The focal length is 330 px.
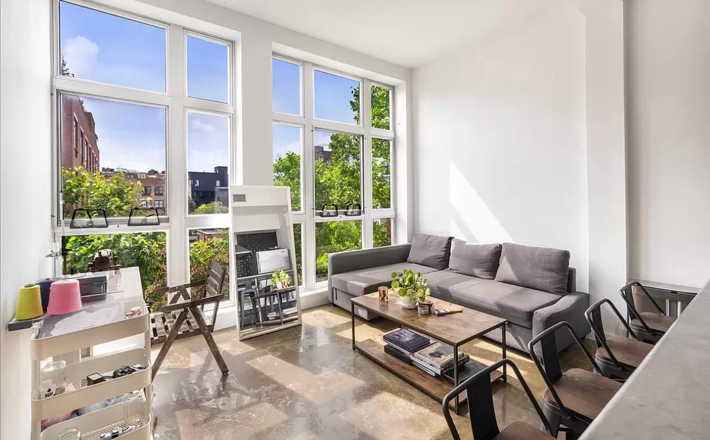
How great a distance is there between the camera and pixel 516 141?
13.6ft

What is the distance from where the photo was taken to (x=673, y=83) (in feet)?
9.86

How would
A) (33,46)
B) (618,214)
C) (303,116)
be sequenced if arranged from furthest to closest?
(303,116) → (618,214) → (33,46)

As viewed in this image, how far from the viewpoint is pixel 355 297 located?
399 centimetres

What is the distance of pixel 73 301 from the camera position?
186 cm

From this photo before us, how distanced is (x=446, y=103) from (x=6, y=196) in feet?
15.9

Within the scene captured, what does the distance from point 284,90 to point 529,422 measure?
173 inches

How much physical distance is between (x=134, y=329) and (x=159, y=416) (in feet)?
3.31

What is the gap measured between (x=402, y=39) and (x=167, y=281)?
418cm

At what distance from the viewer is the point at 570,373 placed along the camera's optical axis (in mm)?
1695

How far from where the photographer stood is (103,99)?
326cm

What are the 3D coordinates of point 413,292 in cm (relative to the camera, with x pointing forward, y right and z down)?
(295, 52, 65)

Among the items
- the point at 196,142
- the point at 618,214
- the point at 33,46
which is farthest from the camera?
the point at 196,142

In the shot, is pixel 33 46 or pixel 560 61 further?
pixel 560 61

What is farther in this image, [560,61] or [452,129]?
[452,129]

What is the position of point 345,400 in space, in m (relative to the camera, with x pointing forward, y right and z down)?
(2.43, -0.07, 1.33)

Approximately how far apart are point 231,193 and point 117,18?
2.08 meters

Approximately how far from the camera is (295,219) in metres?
4.57

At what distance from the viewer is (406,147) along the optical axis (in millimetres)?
5484

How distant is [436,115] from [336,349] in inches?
148

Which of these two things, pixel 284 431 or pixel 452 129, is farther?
pixel 452 129

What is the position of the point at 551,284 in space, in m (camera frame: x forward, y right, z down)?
(3.44, 2.05, 0.68)

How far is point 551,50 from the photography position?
379 cm
